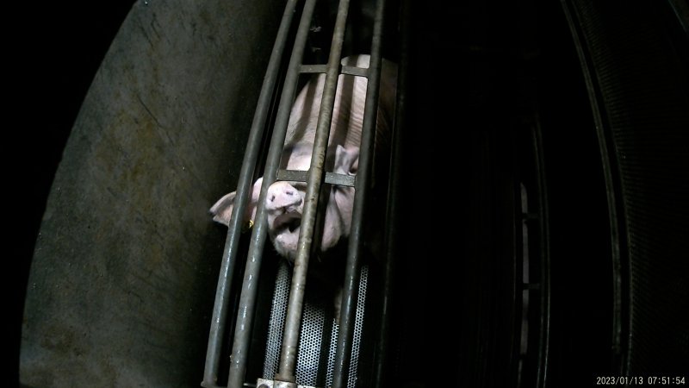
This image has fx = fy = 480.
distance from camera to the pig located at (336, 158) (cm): 161
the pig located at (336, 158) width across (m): 0.35
